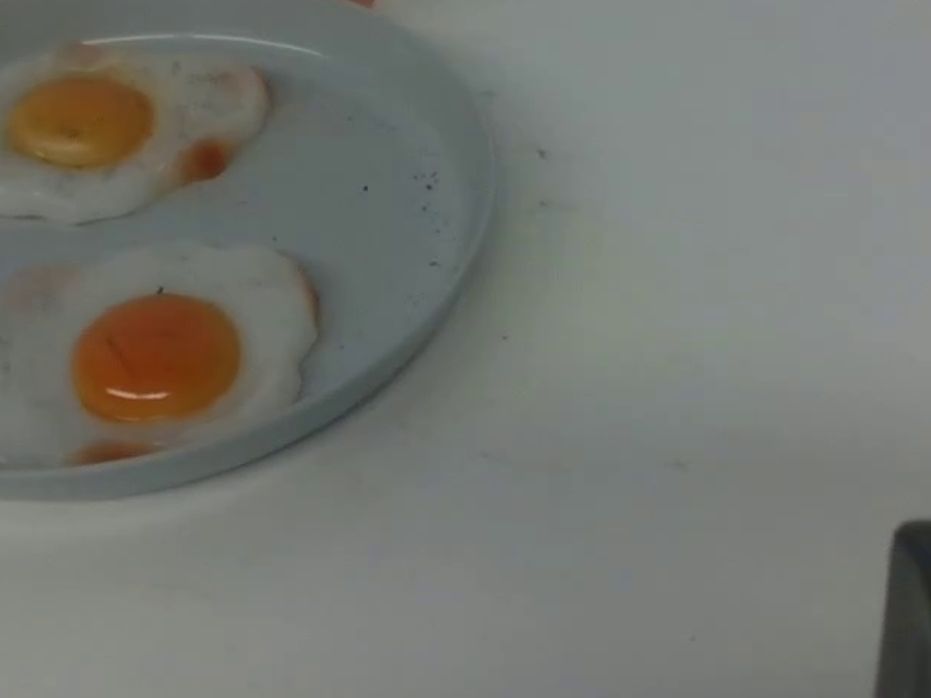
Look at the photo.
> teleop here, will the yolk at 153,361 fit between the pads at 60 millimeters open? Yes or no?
yes
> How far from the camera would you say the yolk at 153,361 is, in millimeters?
It's roughly 298 millimeters from the lens.
